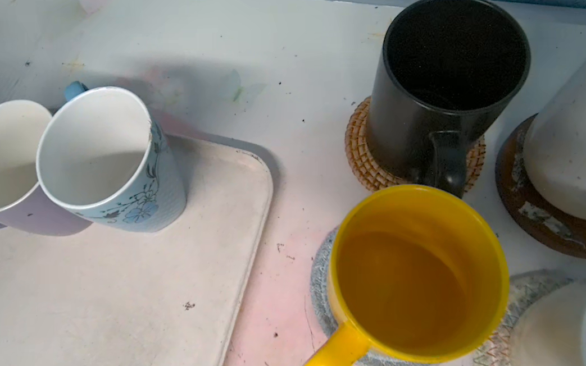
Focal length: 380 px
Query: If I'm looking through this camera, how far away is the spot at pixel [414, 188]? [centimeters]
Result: 20.8 centimeters
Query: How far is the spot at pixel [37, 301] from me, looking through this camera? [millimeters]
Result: 299 millimeters
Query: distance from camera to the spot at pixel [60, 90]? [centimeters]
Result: 38.2 centimeters
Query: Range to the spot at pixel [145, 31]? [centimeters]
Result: 40.1 centimeters
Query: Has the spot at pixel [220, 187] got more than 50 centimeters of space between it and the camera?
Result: No
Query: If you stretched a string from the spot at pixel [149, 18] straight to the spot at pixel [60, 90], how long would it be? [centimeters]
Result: 12.2 centimeters
